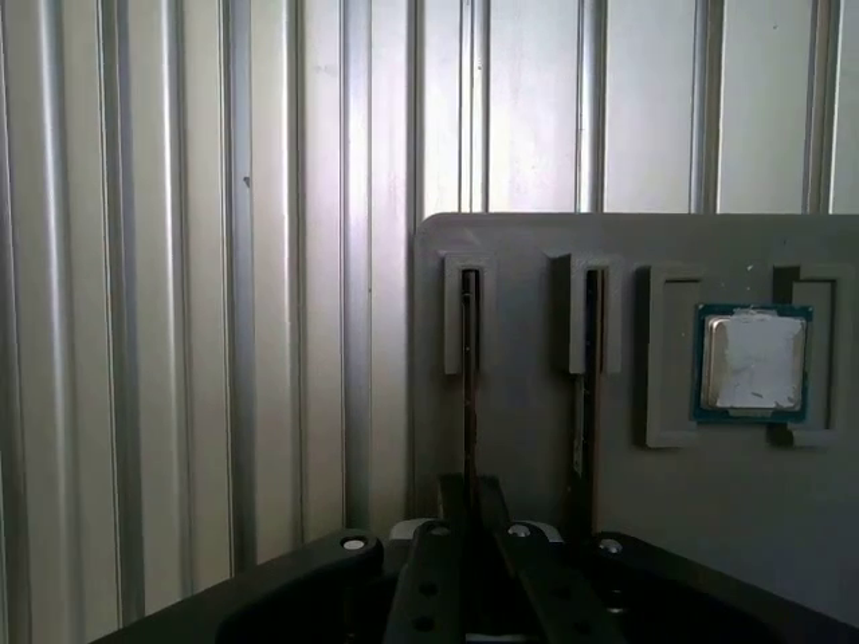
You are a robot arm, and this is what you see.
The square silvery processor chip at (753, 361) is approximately 34 mm in width.
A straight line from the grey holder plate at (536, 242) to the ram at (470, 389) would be 51 mm long.
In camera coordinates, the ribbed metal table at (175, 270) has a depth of 178 mm.
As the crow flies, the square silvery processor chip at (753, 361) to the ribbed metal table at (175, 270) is 189 mm.
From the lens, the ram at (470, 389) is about 166 mm away.
